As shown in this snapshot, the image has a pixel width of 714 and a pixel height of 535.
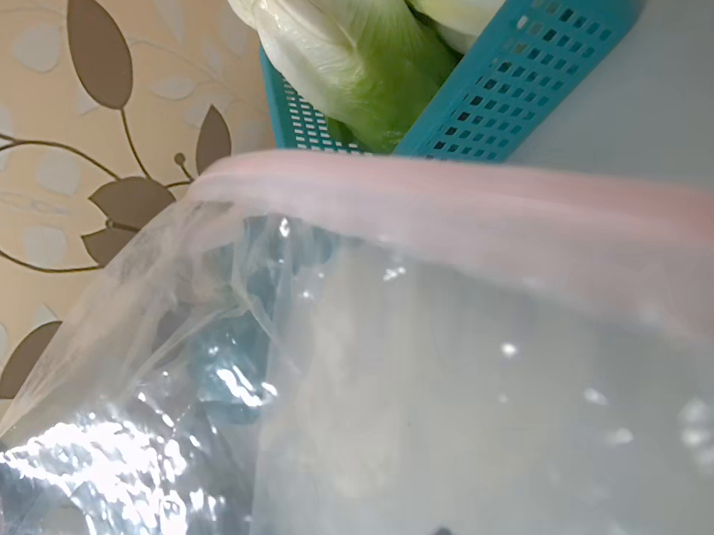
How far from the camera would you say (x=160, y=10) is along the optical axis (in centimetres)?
67.4

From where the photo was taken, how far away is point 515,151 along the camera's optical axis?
0.385 meters

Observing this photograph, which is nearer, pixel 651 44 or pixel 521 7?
pixel 521 7

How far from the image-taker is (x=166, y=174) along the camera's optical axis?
28.24 inches

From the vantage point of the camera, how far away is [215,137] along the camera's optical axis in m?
0.749

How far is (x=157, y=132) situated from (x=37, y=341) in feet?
1.153

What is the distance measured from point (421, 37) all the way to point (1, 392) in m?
0.712

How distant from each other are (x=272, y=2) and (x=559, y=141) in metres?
0.206

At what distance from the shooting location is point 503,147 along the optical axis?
37.6 cm

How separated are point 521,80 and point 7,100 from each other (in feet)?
2.052

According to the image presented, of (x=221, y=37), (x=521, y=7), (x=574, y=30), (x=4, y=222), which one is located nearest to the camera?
(x=521, y=7)

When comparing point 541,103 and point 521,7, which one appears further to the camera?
point 541,103

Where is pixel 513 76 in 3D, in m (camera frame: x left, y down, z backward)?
(-0.084, -0.101, -0.320)

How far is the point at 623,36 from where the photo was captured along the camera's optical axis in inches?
13.35

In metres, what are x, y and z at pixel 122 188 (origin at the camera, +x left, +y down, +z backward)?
(0.351, -0.113, -0.683)

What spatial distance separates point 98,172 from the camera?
0.662 meters

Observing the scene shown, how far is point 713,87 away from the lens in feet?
0.979
